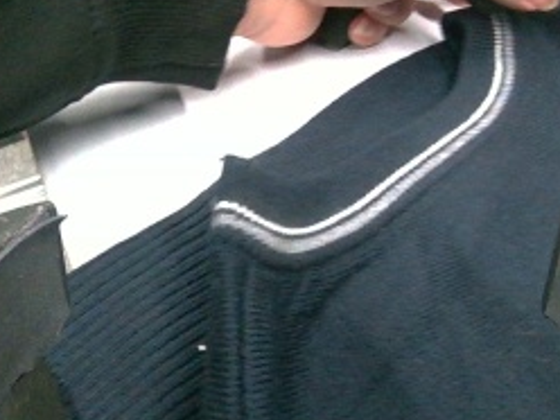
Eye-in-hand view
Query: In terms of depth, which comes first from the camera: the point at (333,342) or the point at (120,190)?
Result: the point at (333,342)
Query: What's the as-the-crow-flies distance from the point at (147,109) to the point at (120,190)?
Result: 4.8cm
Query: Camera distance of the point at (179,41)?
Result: 18.4cm
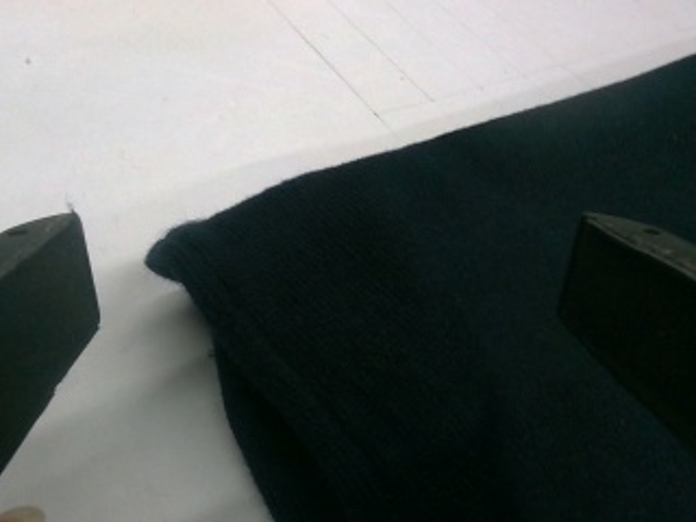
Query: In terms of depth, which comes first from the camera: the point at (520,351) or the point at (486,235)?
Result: the point at (520,351)
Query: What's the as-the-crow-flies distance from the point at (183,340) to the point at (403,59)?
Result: 16.4cm
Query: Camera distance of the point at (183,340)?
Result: 11.7cm
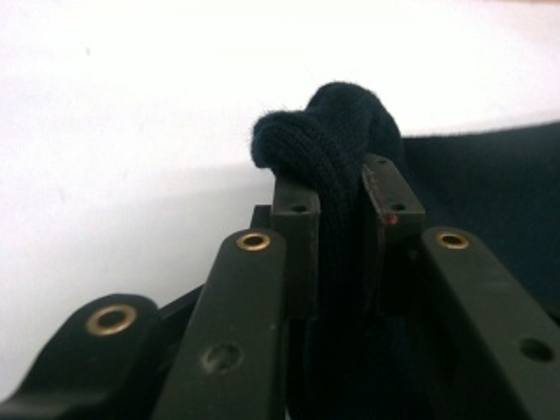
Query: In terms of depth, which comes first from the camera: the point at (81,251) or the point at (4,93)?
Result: the point at (81,251)
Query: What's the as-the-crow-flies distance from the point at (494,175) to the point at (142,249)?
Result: 16.7cm
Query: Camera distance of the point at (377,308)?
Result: 8.7cm
